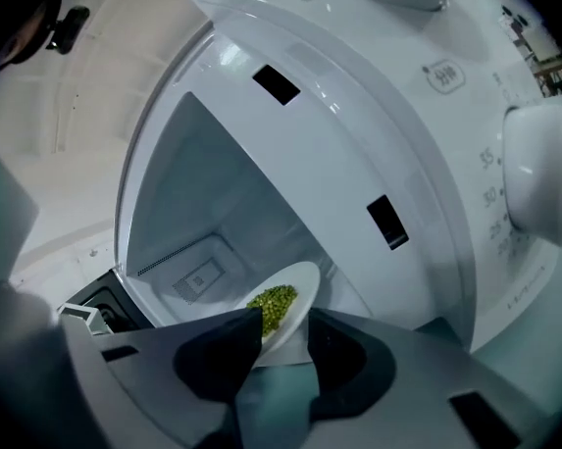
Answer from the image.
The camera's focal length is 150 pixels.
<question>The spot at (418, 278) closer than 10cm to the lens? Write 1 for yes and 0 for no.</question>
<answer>1</answer>
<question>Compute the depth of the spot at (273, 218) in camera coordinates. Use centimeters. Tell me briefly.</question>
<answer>The range from the camera to the spot at (273, 218) is 37.2cm.</answer>
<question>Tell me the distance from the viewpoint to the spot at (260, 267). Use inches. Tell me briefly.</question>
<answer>The camera sees the spot at (260, 267) at a depth of 16.2in.</answer>
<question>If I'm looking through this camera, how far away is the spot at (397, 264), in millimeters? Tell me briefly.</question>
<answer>The camera sees the spot at (397, 264) at a depth of 59mm.</answer>
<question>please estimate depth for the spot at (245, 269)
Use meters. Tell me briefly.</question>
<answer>The spot at (245, 269) appears at a camera distance of 0.404m.</answer>
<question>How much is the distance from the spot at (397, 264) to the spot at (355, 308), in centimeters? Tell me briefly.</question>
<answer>The vector from the spot at (397, 264) to the spot at (355, 308) has a length of 5.5cm.</answer>
